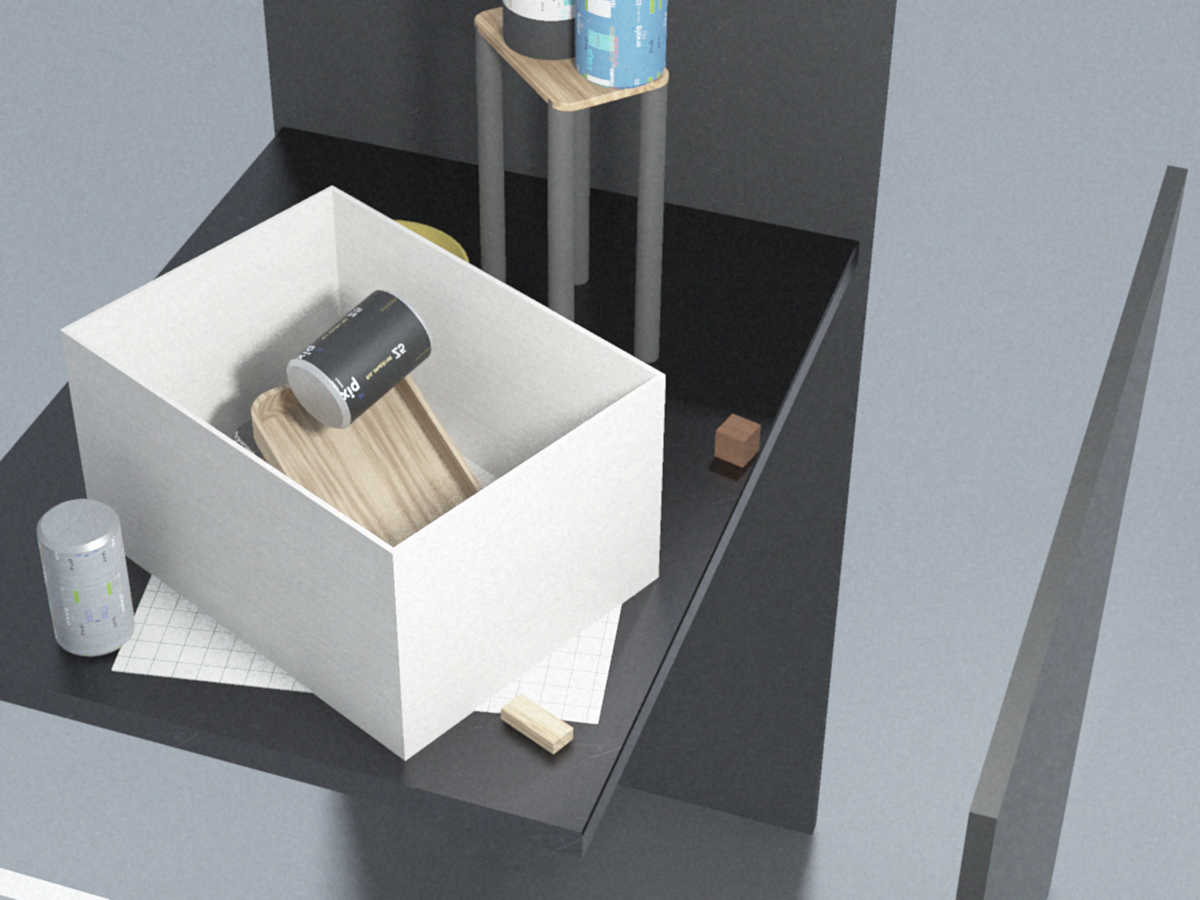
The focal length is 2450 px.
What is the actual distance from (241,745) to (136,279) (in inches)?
85.03

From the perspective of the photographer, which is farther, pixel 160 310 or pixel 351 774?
pixel 160 310

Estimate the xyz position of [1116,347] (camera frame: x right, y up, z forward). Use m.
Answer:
(0.451, 0.090, 2.138)

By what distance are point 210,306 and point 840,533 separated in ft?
2.976

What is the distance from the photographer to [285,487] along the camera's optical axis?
73.69 inches

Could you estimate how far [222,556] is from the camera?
200.0cm

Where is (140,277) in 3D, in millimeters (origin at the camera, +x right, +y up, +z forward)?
(-752, 282, 4006)

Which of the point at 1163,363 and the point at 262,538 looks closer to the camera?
the point at 262,538

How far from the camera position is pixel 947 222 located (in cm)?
415.5

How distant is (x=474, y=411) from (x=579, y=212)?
0.302 metres

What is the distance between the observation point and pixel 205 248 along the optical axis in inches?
98.13

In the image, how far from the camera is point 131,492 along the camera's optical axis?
206.3 centimetres

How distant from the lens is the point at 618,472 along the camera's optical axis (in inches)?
78.29

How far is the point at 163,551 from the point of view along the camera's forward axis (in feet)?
6.801

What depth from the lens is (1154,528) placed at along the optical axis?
354.7 cm

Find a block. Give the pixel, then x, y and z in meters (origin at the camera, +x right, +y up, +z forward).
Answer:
(537, 723), at (-0.050, -0.219, 1.955)

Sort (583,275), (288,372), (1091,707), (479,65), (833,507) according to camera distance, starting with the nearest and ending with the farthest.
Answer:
(288,372)
(479,65)
(583,275)
(833,507)
(1091,707)

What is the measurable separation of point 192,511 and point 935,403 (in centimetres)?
196.6
